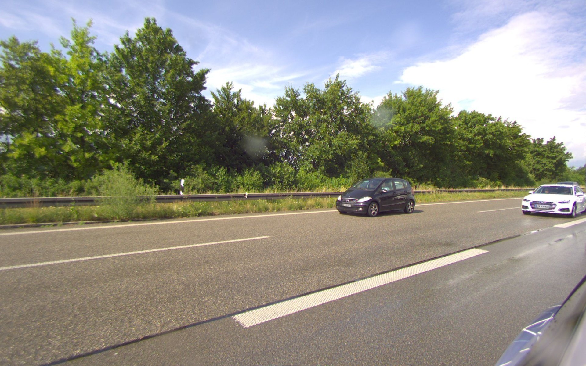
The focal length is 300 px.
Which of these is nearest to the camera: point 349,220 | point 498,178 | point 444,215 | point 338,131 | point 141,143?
point 349,220

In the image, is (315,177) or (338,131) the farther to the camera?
(338,131)

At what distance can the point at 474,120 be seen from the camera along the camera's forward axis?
33688mm

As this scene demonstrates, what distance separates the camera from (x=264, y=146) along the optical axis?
21624mm

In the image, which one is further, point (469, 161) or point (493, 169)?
point (493, 169)

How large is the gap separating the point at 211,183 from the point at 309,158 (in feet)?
32.4

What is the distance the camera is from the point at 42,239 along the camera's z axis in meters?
6.89

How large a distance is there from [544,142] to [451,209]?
54974 mm

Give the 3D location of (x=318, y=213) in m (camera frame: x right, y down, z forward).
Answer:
(1.25, 1.35, 12.74)

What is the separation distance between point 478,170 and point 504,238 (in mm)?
35304

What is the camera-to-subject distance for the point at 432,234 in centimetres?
819

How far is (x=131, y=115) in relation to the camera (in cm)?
1455

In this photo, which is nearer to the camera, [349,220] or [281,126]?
[349,220]

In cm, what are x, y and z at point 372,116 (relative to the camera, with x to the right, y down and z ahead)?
(677, -488, 2453)

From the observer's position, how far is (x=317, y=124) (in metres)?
22.7

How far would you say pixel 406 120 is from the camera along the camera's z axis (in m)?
26.8

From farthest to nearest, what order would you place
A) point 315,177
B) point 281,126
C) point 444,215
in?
1. point 281,126
2. point 315,177
3. point 444,215

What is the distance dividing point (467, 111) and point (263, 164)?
83.1 ft

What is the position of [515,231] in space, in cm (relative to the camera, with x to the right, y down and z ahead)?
(654, 146, 877)

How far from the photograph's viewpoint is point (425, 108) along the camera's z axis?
27194mm

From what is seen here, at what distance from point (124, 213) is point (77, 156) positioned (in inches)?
190

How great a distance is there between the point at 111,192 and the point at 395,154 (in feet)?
76.1

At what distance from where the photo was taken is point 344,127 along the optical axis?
24557mm
